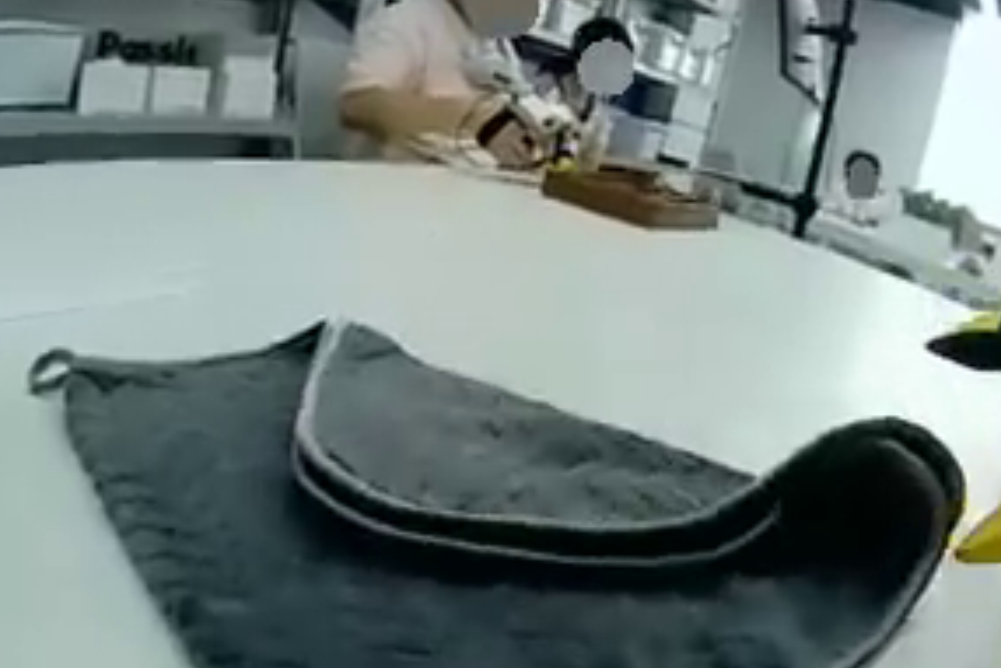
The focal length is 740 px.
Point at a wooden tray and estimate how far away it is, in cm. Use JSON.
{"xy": [621, 194], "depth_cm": 136.8}
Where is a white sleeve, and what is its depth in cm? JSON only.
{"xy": [390, 47], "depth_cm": 158.7}
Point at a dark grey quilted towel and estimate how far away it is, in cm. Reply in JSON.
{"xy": [512, 638], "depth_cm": 25.9}
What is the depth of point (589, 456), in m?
0.396
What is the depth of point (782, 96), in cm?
491.2
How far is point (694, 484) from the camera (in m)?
0.392
